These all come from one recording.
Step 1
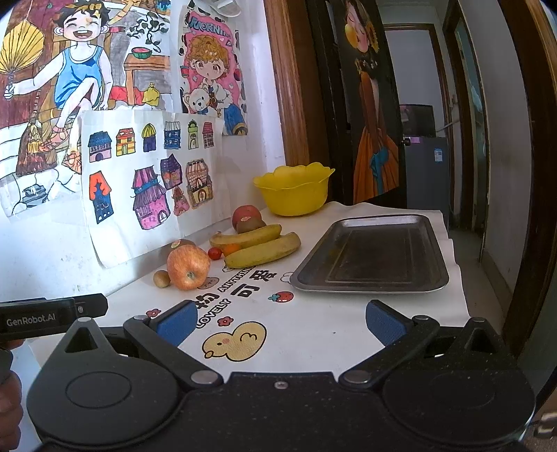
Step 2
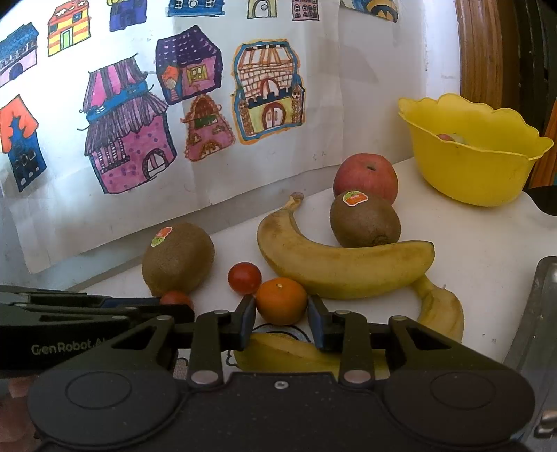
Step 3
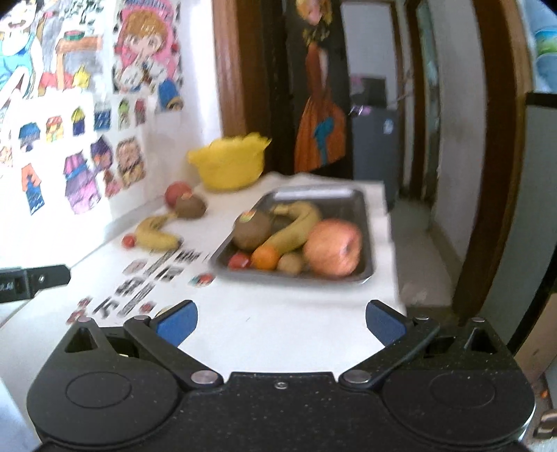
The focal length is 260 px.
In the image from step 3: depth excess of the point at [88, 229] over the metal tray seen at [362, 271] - 3.7 inches
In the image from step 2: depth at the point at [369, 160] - 9.5 inches
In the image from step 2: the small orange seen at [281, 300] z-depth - 6.2 inches
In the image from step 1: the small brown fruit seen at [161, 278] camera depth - 14.4 inches
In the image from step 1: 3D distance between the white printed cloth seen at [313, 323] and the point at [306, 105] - 26.8 inches
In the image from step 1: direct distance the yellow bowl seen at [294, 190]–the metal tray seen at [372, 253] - 10.6 inches
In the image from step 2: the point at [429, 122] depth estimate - 12.3 inches
